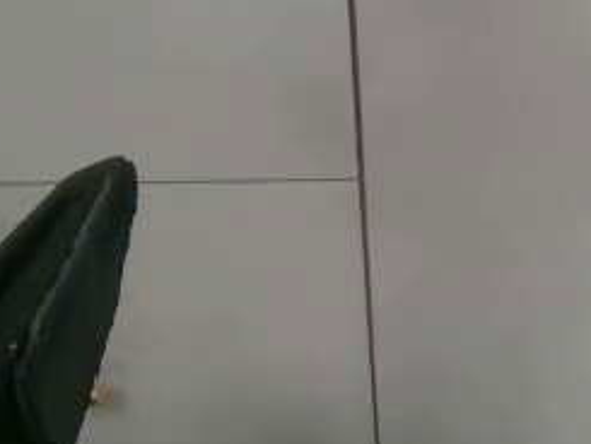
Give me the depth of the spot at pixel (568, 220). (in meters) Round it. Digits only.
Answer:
0.36
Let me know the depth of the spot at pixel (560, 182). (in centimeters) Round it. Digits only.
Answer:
34
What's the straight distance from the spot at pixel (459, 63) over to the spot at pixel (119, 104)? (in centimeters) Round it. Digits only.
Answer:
13
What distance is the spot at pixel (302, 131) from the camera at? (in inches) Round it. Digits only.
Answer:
13
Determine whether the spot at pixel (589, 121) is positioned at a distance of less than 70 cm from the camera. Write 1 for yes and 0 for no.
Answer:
1
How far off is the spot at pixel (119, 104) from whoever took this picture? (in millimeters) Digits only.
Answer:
319
